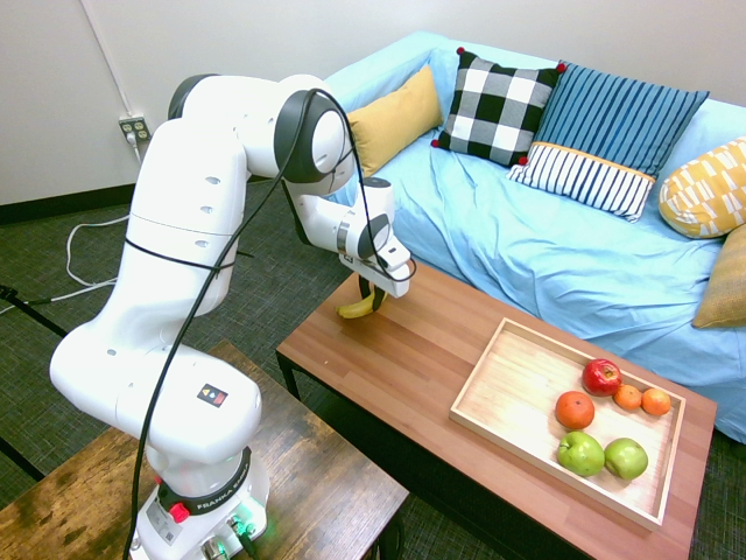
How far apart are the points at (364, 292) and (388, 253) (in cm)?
17.7
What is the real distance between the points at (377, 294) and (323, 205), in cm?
28.9
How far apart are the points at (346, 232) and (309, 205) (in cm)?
9.5
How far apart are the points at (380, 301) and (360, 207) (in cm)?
30.4
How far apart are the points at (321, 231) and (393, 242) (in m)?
0.19
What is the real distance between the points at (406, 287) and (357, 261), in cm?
13.8
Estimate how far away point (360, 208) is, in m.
0.93
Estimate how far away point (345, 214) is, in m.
0.93
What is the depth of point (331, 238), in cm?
92.7
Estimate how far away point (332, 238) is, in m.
0.93
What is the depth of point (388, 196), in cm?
96.0
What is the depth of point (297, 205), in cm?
86.2
